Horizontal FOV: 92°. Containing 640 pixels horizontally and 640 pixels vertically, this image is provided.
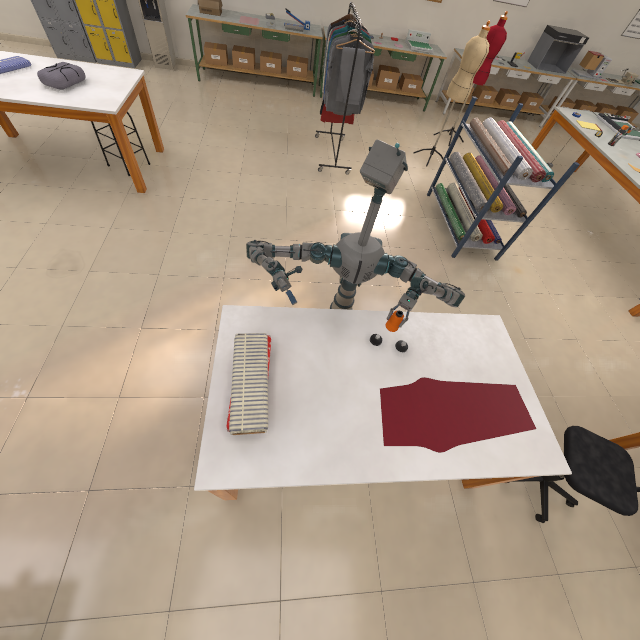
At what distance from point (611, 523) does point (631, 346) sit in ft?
6.385

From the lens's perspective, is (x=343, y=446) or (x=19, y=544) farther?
(x=19, y=544)

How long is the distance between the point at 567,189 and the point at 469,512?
210.78 inches

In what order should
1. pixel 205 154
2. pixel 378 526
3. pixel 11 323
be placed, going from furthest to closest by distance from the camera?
pixel 205 154 → pixel 11 323 → pixel 378 526

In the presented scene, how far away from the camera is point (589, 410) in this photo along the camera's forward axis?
2726 millimetres

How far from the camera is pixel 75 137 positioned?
3.961m

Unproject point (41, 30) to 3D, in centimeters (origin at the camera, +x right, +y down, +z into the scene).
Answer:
(-470.2, -488.8, 516.7)

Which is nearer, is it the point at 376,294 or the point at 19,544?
the point at 19,544

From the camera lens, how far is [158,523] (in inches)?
73.94

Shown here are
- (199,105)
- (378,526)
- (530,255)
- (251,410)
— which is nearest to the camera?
(251,410)

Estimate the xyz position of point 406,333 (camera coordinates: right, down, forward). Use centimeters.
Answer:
(52.7, 8.2, 186.4)

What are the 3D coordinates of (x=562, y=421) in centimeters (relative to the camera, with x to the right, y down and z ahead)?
(208.4, 87.2, 263.0)

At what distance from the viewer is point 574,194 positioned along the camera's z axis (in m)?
4.894

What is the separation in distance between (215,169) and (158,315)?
2319 mm

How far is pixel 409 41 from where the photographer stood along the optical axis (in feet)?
17.278

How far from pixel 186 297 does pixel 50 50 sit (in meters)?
6.072

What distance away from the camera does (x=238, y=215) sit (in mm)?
3545

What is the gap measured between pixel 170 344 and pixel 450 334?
7.066 feet

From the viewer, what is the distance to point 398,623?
177.1cm

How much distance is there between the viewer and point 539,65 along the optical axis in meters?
5.669

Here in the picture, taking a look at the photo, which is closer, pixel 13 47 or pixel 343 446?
pixel 343 446

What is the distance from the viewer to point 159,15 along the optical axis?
4.929 m

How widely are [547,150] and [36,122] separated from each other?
815.6 cm
